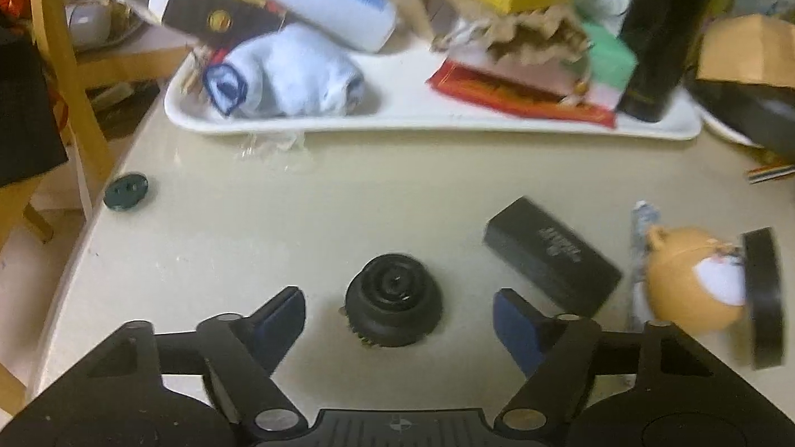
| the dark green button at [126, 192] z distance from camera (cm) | 20.8 |
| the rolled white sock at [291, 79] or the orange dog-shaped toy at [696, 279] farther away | rolled white sock |
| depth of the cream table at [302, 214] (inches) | 8.3 |
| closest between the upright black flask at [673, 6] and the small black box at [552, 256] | small black box |
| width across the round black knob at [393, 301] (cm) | 3.9 |
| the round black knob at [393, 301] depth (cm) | 15.7 |
